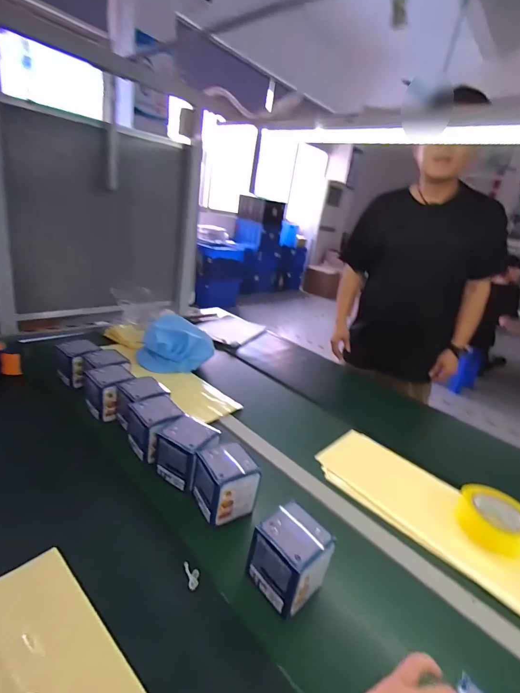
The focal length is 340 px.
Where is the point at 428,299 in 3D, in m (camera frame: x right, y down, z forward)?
(0.649, -0.180, 1.304)

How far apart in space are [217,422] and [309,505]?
11.39 inches

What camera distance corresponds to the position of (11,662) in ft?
1.244

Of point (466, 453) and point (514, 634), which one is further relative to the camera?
point (466, 453)

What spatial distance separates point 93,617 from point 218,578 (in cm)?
18.4

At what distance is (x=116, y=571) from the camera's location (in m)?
0.601

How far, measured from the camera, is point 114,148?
1050 mm

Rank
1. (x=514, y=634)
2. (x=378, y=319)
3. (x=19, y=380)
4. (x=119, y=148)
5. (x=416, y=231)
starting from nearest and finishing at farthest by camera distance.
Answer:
(x=514, y=634) → (x=19, y=380) → (x=119, y=148) → (x=416, y=231) → (x=378, y=319)

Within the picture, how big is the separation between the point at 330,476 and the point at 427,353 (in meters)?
0.849

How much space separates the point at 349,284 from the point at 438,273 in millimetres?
323

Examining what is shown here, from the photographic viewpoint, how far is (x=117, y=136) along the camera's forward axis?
1052 millimetres

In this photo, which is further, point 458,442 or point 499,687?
point 458,442

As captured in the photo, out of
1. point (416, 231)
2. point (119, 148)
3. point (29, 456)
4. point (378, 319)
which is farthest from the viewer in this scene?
point (378, 319)

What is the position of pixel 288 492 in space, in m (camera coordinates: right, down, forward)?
(0.052, 0.266, 0.623)

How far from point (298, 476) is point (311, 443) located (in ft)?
0.947

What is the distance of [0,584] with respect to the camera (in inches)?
16.84

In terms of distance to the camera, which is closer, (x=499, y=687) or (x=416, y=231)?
(x=499, y=687)

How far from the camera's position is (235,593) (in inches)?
21.26

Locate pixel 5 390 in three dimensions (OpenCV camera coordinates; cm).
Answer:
(-65.4, 11.3, 89.1)

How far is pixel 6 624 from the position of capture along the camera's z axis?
0.401 meters

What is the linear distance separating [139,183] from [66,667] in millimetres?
1183

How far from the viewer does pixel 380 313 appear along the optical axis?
1.412m

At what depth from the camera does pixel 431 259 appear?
1.256 m
